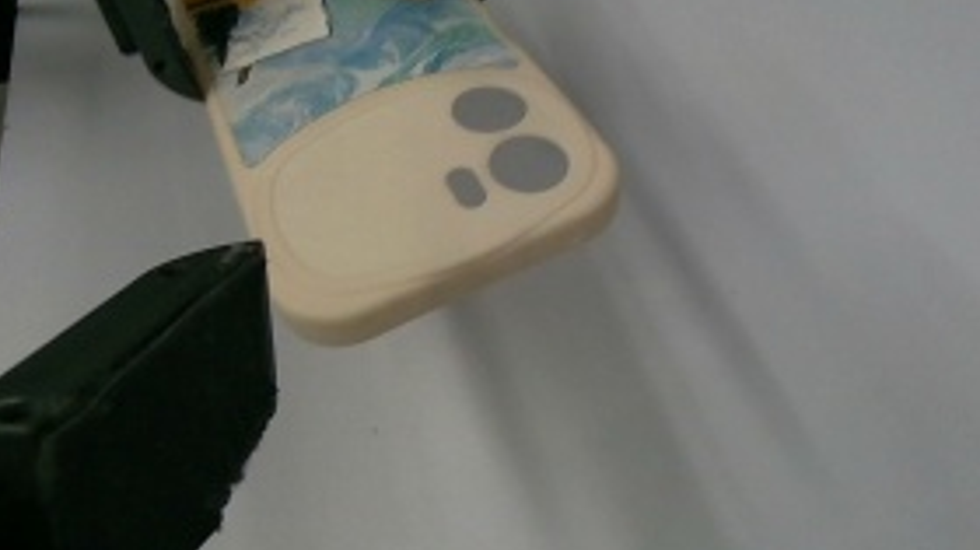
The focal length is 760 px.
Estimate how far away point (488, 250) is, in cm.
15.8
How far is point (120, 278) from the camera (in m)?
0.294
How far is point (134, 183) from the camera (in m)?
0.325
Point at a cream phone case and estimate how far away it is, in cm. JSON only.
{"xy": [421, 166], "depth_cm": 17.4}
